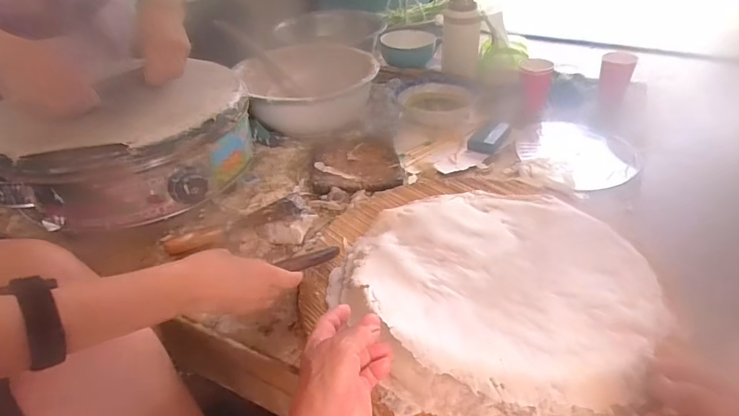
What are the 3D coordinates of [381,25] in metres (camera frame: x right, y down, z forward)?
(0.030, -0.448, 1.102)

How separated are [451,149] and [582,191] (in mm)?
233

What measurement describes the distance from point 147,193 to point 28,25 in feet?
1.632

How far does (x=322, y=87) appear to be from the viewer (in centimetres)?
90.1

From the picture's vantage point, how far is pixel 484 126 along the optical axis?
863 millimetres

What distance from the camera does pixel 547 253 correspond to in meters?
0.560

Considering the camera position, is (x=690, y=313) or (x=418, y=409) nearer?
(x=418, y=409)

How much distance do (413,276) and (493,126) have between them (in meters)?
0.438

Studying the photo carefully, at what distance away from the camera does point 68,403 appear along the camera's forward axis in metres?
0.393

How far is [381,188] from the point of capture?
72.1cm

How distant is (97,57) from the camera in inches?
22.93

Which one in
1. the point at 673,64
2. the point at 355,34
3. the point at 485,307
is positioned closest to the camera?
the point at 485,307

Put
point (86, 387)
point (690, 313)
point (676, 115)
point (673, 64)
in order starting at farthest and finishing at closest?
point (673, 64) > point (676, 115) > point (690, 313) > point (86, 387)

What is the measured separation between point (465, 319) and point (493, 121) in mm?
506

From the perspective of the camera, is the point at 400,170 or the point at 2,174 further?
the point at 400,170

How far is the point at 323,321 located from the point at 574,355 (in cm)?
24.8

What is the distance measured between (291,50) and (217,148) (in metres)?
0.343

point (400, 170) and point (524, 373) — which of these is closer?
point (524, 373)

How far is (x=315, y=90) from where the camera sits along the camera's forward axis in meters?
0.907

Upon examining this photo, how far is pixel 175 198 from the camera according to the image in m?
0.642

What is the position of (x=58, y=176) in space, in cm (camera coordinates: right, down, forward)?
(-38.4, -3.9, 55.5)

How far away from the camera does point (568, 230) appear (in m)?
0.584

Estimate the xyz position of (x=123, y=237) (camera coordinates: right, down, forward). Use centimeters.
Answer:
(-33.6, 4.0, 61.1)
